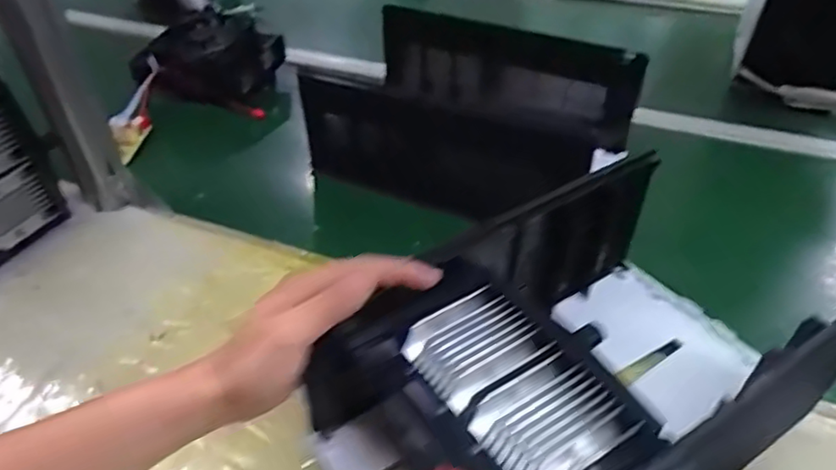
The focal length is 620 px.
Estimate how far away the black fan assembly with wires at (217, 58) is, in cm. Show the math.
Opposite edges: (133, 57), (274, 85)
Real span ≈ 21.6 cm
Span in pixels = sqrt((274 - 133)^2 + (85 - 57)^2) = 144 px
Distance from the camera = focal length * real span / span in pixels = 620 * 21.6 / 144 = 93.0 cm
